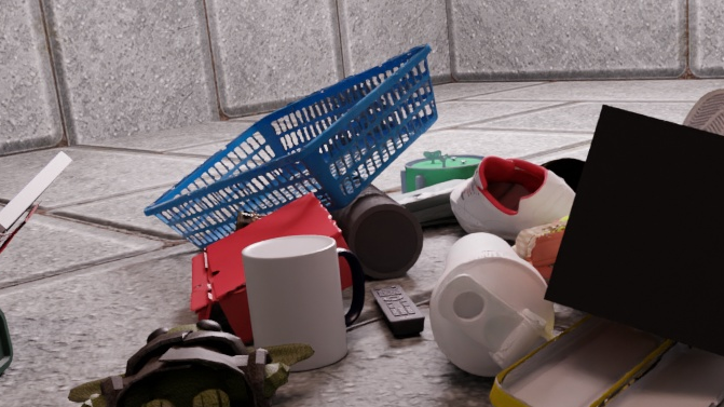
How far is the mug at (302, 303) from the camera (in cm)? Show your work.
Edges: (303, 234), (303, 371)
Real size across the view ~ 11.6 cm
Apparent size = 371 - 234 = 137 px
Focal length ~ 990 px
Depth = focal length * real size / apparent size = 990 * 11.6 / 137 = 83.8 cm
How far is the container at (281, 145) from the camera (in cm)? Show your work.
Edges: (143, 211), (431, 78)
Real size across the view ~ 39.2 cm
Apparent size = sqrt((431 - 143)**2 + (211 - 78)**2) = 317 px
Depth = focal length * real size / apparent size = 990 * 39.2 / 317 = 122.4 cm
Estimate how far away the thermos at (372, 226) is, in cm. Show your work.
Edges: (357, 197), (407, 272)
Real size across the view ~ 10.6 cm
Apparent size = sqrt((407 - 357)**2 + (272 - 197)**2) = 90 px
Depth = focal length * real size / apparent size = 990 * 10.6 / 90 = 116.6 cm
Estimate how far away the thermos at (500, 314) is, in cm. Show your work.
Edges: (490, 233), (490, 378)
Real size across the view ~ 12.0 cm
Apparent size = 378 - 233 = 145 px
Depth = focal length * real size / apparent size = 990 * 12.0 / 145 = 81.9 cm
